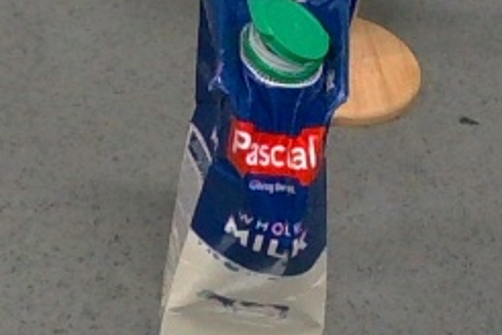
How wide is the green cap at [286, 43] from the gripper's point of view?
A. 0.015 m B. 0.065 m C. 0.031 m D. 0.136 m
C
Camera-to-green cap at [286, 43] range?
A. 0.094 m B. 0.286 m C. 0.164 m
B
